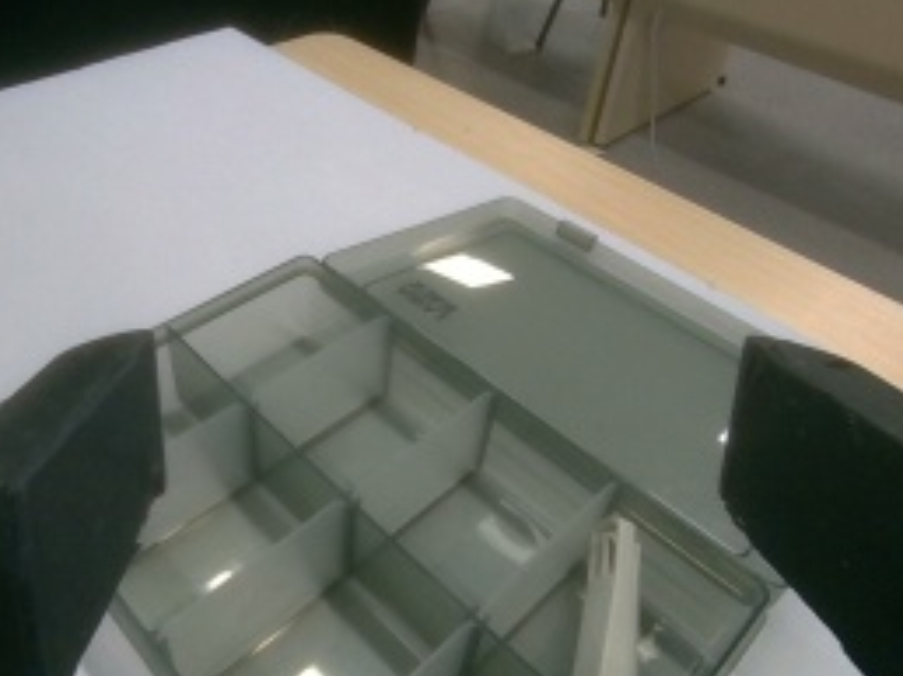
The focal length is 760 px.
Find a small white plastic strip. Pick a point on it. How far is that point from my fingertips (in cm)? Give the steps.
Where the fingertips would meet: at (433, 366), depth ≈ 11.2 cm
Small white plastic strip: at (607, 618), depth ≈ 20.7 cm
Ahead = object depth - fingertip depth = 20.7 - 11.2 = 9.5 cm
Right of the fingertips ≈ 5.5 cm
Down from the fingertips ≈ 7.4 cm
Total distance = √(ahead² + right² + down²) = √(9.5² + 5.5² + 7.4²) = 13.2 cm
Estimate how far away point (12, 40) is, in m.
0.848
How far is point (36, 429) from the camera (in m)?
0.063
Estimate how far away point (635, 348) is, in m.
0.321
